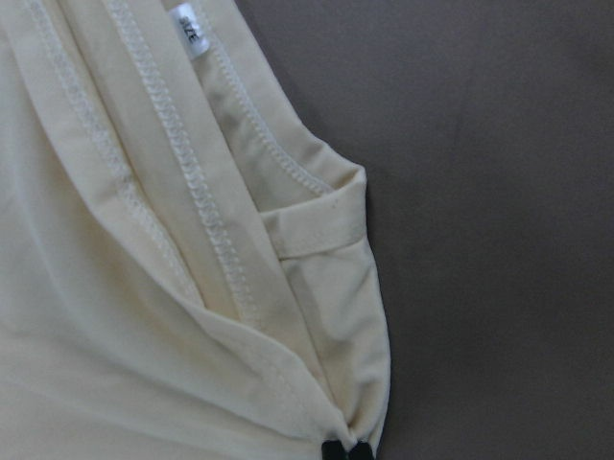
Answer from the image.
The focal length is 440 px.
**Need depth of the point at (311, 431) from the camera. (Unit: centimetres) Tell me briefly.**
15.2 centimetres from the camera.

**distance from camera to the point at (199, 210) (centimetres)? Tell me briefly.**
16.1 centimetres from the camera.

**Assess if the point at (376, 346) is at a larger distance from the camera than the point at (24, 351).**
No

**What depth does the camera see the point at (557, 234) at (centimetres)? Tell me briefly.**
Roughly 14.2 centimetres from the viewpoint.

